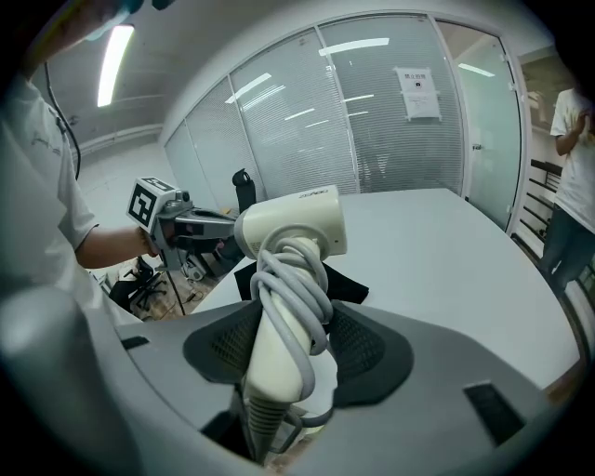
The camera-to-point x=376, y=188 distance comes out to 123 centimeters.
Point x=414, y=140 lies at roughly 87 centimeters from the camera.
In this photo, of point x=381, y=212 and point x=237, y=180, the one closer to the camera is point x=381, y=212.
